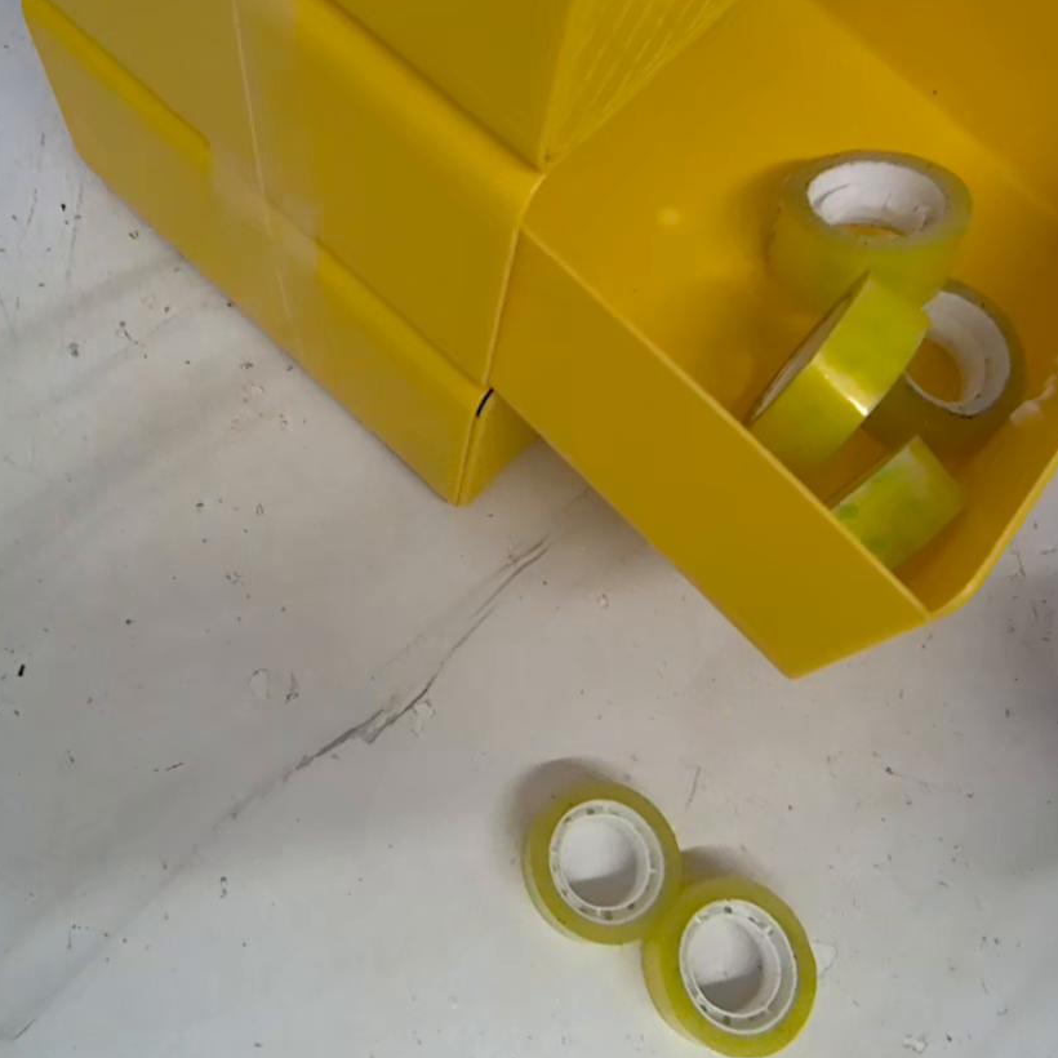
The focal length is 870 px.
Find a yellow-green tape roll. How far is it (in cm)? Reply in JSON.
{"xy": [727, 941], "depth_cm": 28.1}
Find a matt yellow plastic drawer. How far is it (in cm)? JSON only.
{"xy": [959, 32], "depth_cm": 26.4}
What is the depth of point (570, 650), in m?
0.306
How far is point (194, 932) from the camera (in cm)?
27.2
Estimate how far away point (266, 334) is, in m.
0.335
